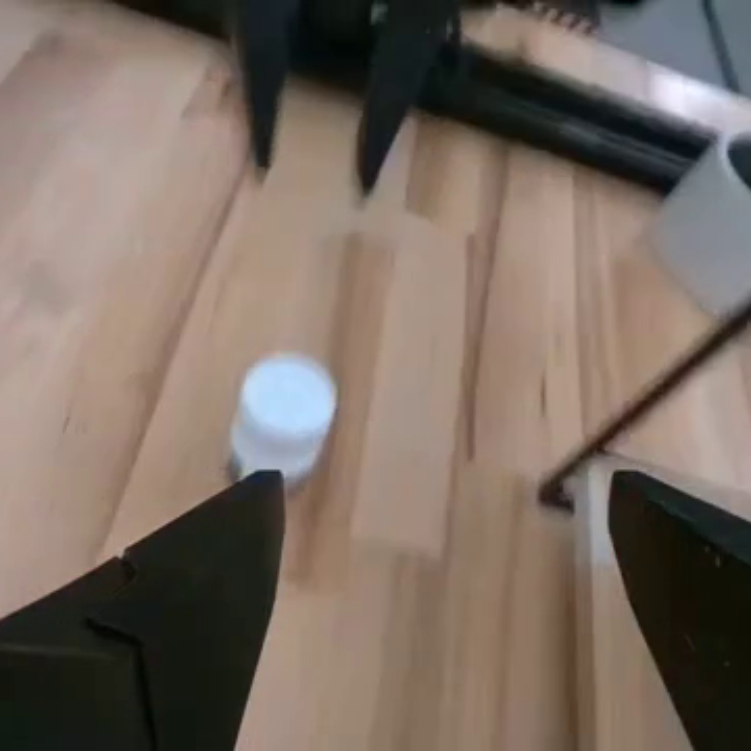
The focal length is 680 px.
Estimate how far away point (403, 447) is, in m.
0.32
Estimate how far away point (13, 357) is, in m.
0.28
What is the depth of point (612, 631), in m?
0.25
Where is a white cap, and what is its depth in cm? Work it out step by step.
Pixel: (286, 395)
Opposite edges: (239, 407), (328, 427)
Apparent span = √((328 - 239)² + (427 - 407)²) = 91 px
Real span ≈ 3.1 cm
Depth = focal length × real span / apparent span = 680 × 3.1 / 91 = 23.2 cm
